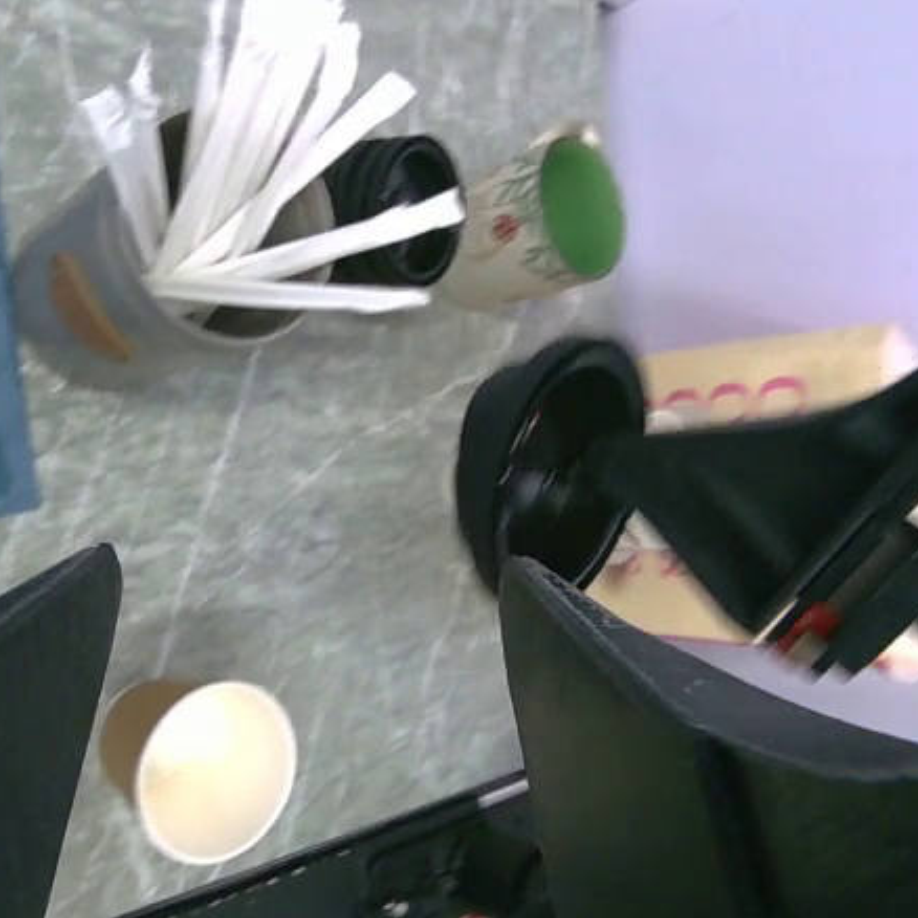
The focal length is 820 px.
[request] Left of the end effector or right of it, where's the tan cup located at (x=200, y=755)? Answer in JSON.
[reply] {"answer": "left"}
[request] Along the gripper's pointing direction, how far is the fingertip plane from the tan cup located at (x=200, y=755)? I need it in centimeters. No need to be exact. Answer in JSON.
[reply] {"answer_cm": 8}
